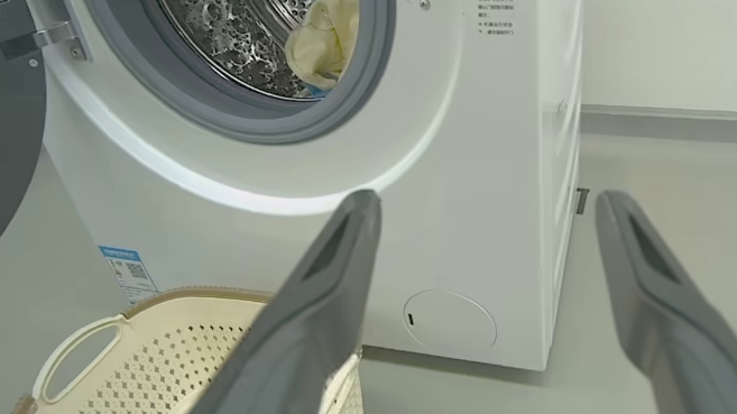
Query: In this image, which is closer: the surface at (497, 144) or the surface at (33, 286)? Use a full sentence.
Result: Of the surface at (497, 144) and the surface at (33, 286), the one in front from the camera's view is the surface at (497, 144).
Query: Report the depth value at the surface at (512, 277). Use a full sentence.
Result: From the lens, the surface at (512, 277) is about 54.2 cm away.
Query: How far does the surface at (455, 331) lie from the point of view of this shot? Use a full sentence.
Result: The range from the camera to the surface at (455, 331) is 61.7 cm.
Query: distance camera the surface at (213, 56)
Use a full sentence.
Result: The estimated depth of the surface at (213, 56) from the camera is 68.9 cm.
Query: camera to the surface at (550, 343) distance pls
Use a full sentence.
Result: The surface at (550, 343) appears at a camera distance of 62.4 cm.
